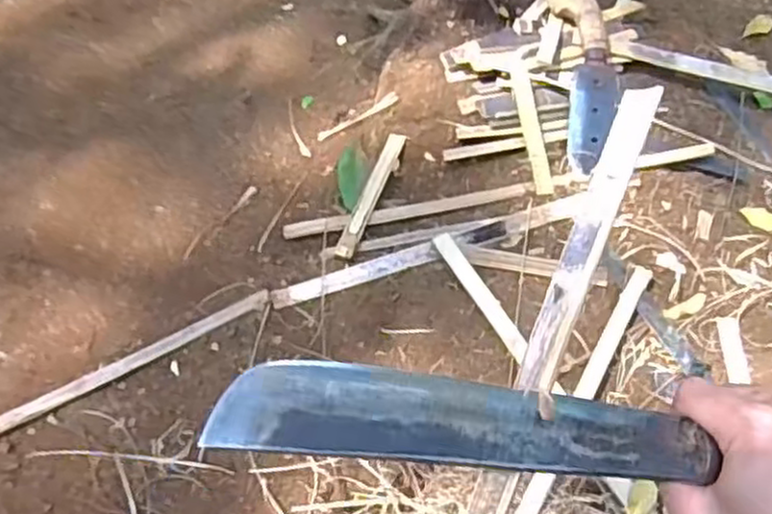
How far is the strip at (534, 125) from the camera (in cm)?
114.7
